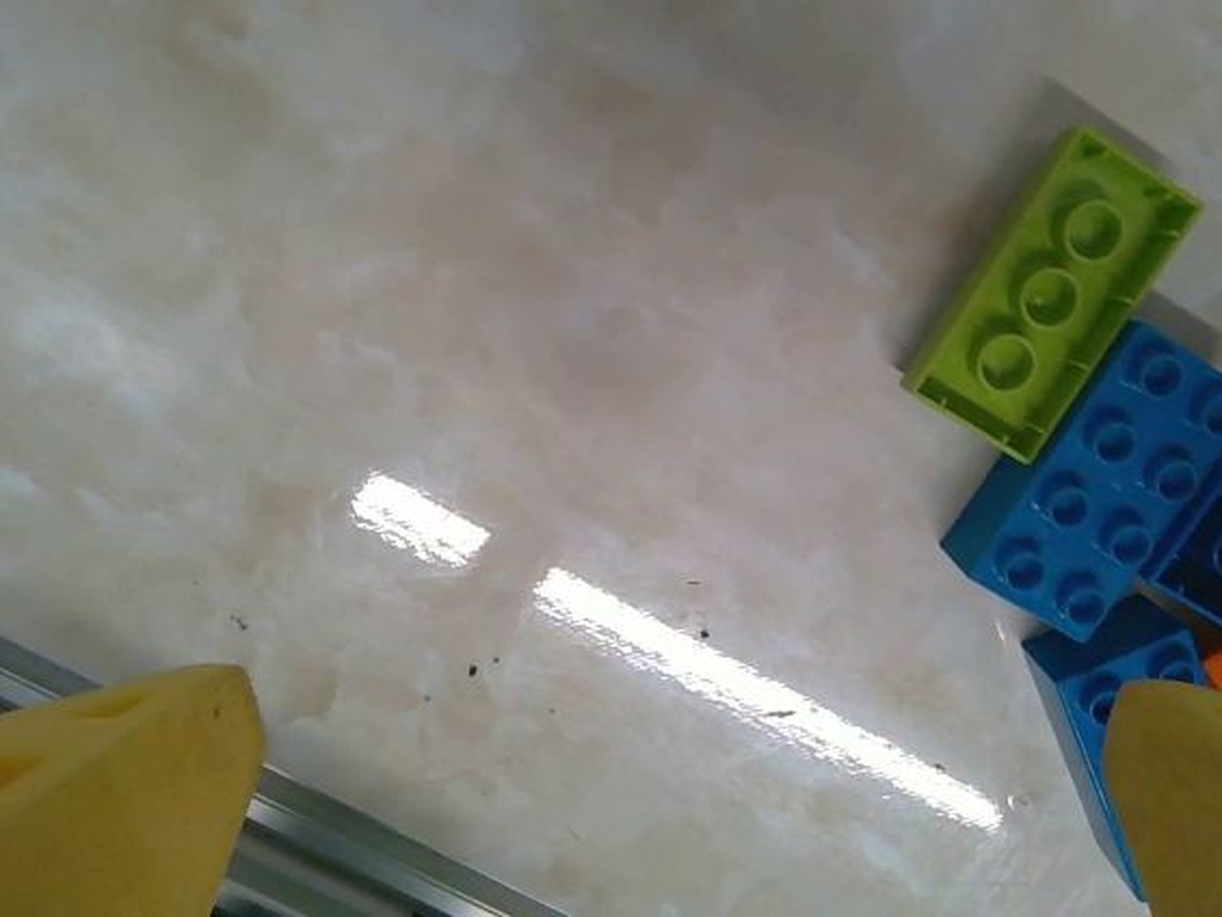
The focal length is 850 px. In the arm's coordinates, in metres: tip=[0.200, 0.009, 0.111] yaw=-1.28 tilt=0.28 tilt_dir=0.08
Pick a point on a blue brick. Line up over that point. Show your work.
Blue brick: at (1104, 485)
Going straight down, the gripper lands at: (656, 475)
Gap right in the image ≈ 0.093 m
Gap up in the image ≈ 0.003 m
Image right, in the arm's axes = (cos(yaw), sin(yaw)) = (cos(-1.28), sin(-1.28)) = (0.287, -0.958)
Image up, in the arm's axes = (-sin(yaw), cos(yaw)) = (0.958, 0.287)
Move = gap right · image right + gap up · image up = 0.093 · (0.287, -0.958) + 0.003 · (0.958, 0.287) = (0.030, -0.088) m
Goal = tip + move = (0.200, 0.009) + (0.030, -0.088) = (0.230, -0.079) m
Distance to move = √(0.030² + (-0.088)²) = 0.093 m
Lined up before the move (within 0.02 m)? 0.093 ≥ 0.02, so no
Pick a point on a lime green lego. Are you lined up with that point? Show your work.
Lime green lego: at (1054, 290)
Going straight down, the gripper lands at: (656, 475)
Gap right in the image ≈ 0.082 m
Gap up in the image ≈ 0.042 m
Image right, in the arm's axes = (cos(yaw), sin(yaw)) = (cos(-1.28), sin(-1.28)) = (0.287, -0.958)
Image up, in the arm's axes = (-sin(yaw), cos(yaw)) = (0.958, 0.287)
Move = gap right · image right + gap up · image up = 0.082 · (0.287, -0.958) + 0.042 · (0.958, 0.287) = (0.064, -0.067) m
Goal = tip + move = (0.200, 0.009) + (0.064, -0.067) = (0.264, -0.058) m
Distance to move = √(0.064² + (-0.067)²) = 0.093 m
Lined up (within 0.02 m)? 0.093 ≥ 0.02, so no
